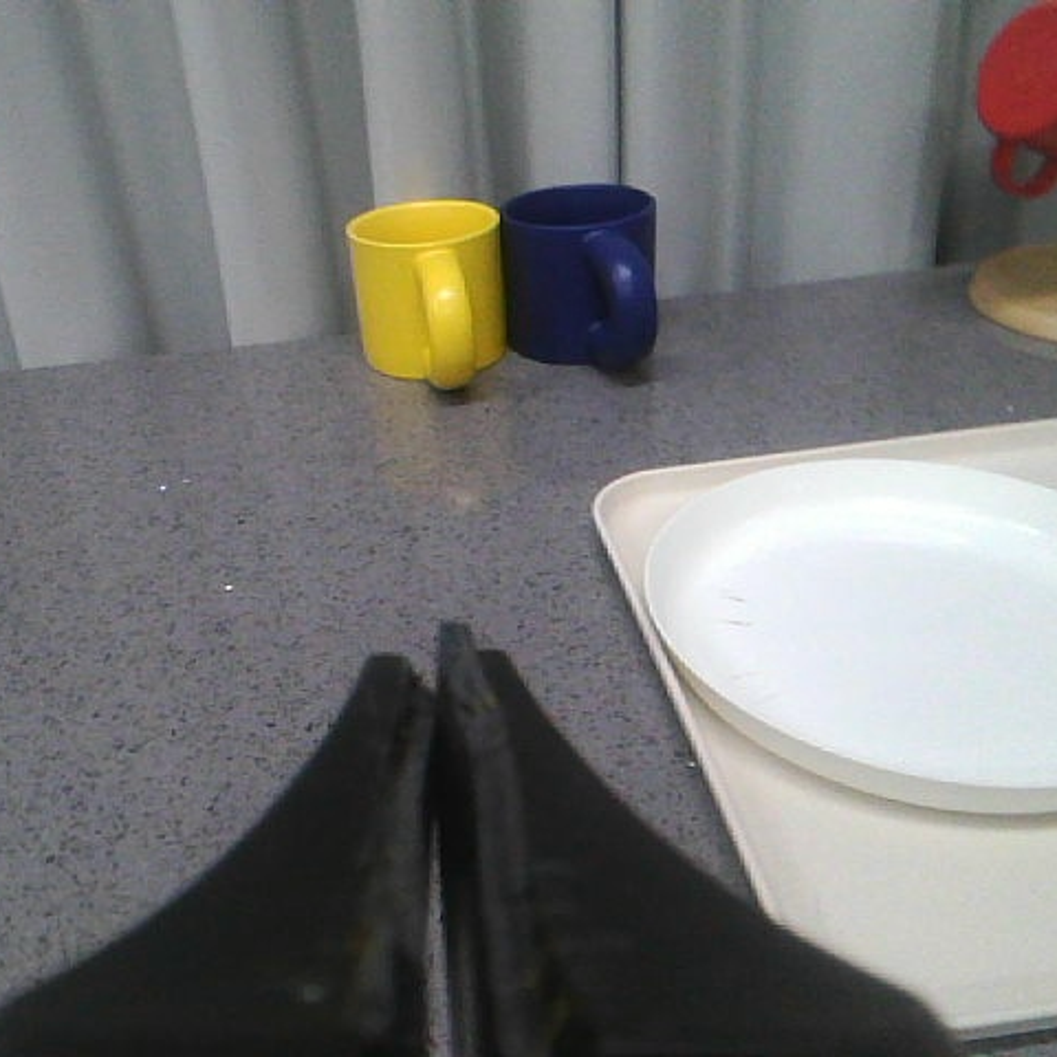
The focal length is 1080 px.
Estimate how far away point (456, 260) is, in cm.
57.8
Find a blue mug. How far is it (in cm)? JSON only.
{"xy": [578, 241], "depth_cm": 57.6}
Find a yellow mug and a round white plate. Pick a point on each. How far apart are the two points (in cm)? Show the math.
Yellow mug: pixel (426, 265), depth ≈ 57.1 cm
Round white plate: pixel (906, 626), depth ≈ 38.4 cm
Gap across the image ≈ 23.7 cm
Depth gap = 57.1 - 38.4 = 18.7 cm
Straight-line distance = √(gap across the image² + depth gap²) = √(23.7² + 18.7²) = 30.2 cm
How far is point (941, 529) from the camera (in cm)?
43.2
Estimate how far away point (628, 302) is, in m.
0.558
